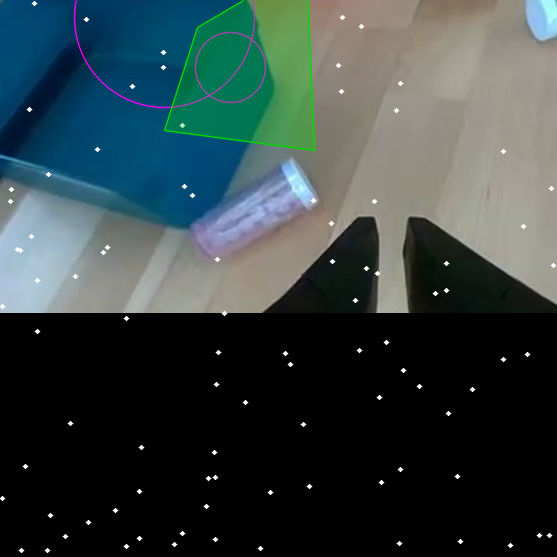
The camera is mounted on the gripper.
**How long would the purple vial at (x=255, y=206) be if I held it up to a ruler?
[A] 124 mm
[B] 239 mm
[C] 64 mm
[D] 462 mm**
C

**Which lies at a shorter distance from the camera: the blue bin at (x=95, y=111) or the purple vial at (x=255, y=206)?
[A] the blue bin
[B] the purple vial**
B

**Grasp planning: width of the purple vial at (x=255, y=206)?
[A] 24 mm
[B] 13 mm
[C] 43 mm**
A

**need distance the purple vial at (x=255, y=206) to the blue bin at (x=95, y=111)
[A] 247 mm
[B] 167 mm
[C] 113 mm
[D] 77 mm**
B

